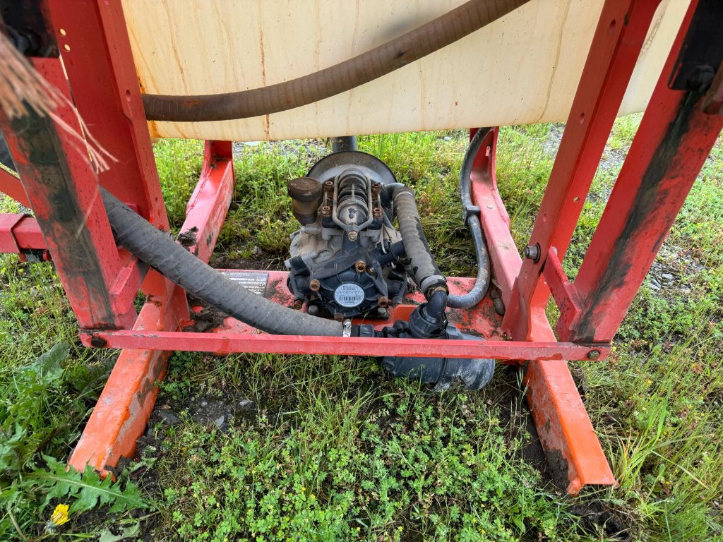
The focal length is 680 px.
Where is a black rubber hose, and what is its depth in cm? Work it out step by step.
Position in the image: (207, 276)
Edge pixels: (102, 201), (339, 335)
Span in pixels = √((339 - 102)² + (335 - 201)²) = 272 px
Physical span ≈ 45.9 cm
Distance from the camera = focal length · physical span / span in pixels = 680 · 45.9 / 272 = 114.8 cm
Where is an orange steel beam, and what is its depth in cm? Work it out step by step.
Position in the image: (154, 315)
Edge pixels: (97, 468), (230, 145)
Span in pixels = √((230 - 97)² + (468 - 145)²) = 349 px
Physical span ≈ 64.3 cm
Distance from the camera = focal length · physical span / span in pixels = 680 · 64.3 / 349 = 125.3 cm
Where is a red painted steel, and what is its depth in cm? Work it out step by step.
Position in the image: (337, 344)
Edge pixels: (81, 336), (608, 351)
Span in pixels = √((608 - 81)² + (351 - 336)²) = 527 px
Physical span ≈ 85.2 cm
Distance from the camera = focal length · physical span / span in pixels = 680 · 85.2 / 527 = 109.9 cm
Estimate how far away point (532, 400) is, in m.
1.299
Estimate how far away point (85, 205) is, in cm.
93.3
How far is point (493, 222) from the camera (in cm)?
163.9
